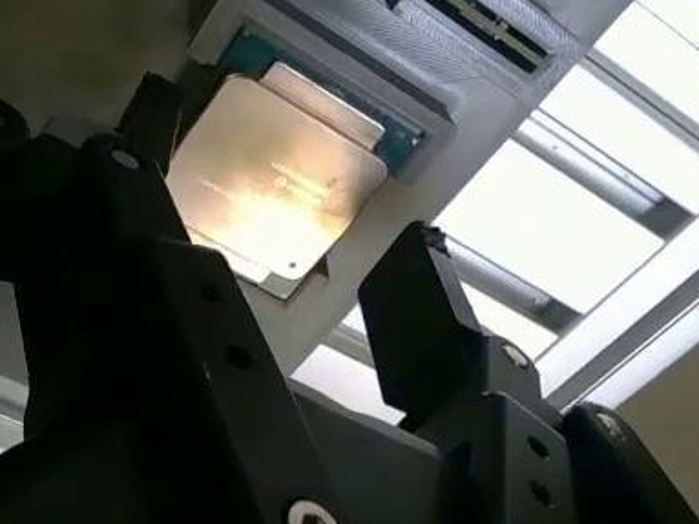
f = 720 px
Ranking the point at (340, 176) and the point at (52, 453) by depth, the farther comes out as the point at (340, 176).
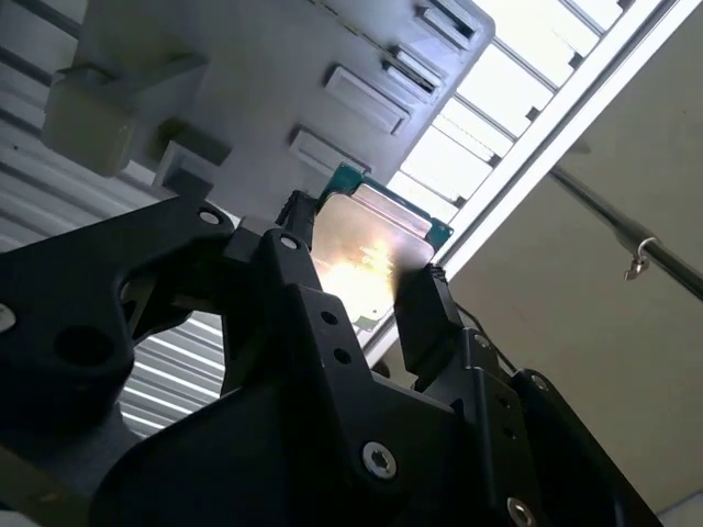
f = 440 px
Ranking the point at (512, 414) and the point at (25, 226) by depth, the farther comes out as the point at (25, 226).
